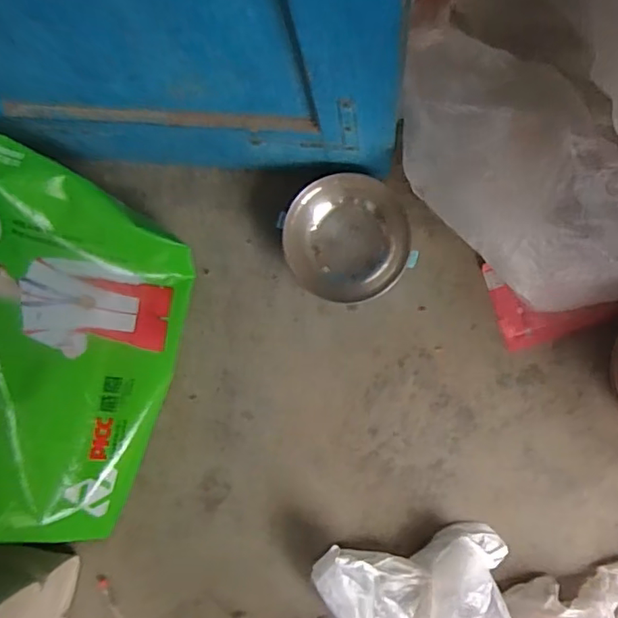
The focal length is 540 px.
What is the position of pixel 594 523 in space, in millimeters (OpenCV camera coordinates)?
(348, 261, 631)

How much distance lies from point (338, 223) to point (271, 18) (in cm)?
29.4

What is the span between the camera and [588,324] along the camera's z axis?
24.65 inches

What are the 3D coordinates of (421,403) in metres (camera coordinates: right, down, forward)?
(0.141, 0.117, 0.658)

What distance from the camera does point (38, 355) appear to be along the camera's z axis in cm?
55.1

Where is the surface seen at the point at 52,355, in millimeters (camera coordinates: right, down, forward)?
(-253, 46, 561)

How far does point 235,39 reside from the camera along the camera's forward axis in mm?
397

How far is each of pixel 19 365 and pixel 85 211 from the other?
0.539ft

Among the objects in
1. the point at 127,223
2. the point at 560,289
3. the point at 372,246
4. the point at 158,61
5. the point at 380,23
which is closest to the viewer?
the point at 380,23

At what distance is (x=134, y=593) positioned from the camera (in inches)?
27.19

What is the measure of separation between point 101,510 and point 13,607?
11.1 cm

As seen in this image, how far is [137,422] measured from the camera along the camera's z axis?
0.62 m

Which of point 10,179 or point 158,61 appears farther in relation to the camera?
point 10,179

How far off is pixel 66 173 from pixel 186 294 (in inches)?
6.99

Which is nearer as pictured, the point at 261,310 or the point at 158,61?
the point at 158,61

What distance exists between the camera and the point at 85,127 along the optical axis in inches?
22.83

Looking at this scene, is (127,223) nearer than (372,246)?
Yes

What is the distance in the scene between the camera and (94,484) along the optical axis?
583 millimetres

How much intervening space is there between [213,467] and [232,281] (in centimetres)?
23.1

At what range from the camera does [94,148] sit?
0.63 meters

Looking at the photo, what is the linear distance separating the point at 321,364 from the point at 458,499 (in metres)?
0.24

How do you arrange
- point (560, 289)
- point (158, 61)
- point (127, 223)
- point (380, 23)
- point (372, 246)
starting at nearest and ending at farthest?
point (380, 23)
point (158, 61)
point (560, 289)
point (127, 223)
point (372, 246)

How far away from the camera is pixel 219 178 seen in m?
0.68
